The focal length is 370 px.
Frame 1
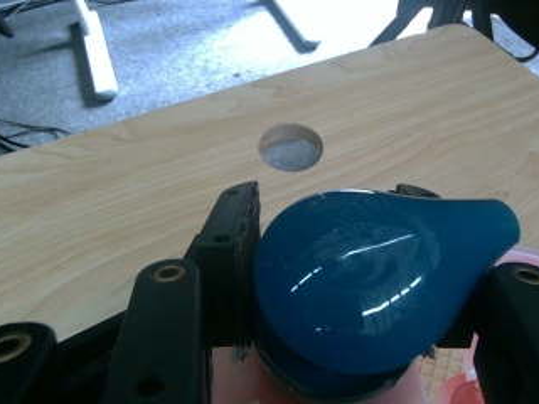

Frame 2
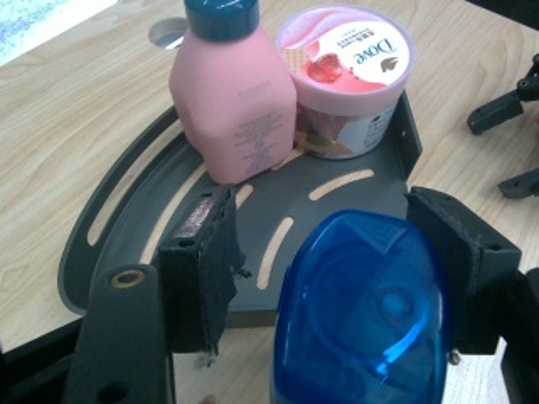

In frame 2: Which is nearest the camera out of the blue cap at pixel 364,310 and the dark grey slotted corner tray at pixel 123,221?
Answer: blue cap
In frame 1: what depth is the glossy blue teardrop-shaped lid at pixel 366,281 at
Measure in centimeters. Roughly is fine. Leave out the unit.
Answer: 7
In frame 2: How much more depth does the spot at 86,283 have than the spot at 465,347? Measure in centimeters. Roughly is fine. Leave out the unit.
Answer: 15
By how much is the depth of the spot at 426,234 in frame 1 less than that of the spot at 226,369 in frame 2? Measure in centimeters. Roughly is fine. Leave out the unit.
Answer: 14
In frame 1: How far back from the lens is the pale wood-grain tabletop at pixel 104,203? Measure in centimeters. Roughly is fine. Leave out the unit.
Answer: 26
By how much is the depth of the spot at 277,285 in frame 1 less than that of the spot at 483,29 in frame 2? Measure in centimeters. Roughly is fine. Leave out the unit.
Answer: 30
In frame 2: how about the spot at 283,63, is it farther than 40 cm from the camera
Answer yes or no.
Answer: No.
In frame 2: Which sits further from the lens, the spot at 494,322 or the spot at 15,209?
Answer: spot at 15,209
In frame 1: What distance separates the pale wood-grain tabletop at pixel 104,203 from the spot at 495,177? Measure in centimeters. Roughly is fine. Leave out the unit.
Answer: 28
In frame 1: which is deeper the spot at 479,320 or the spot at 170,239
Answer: spot at 170,239
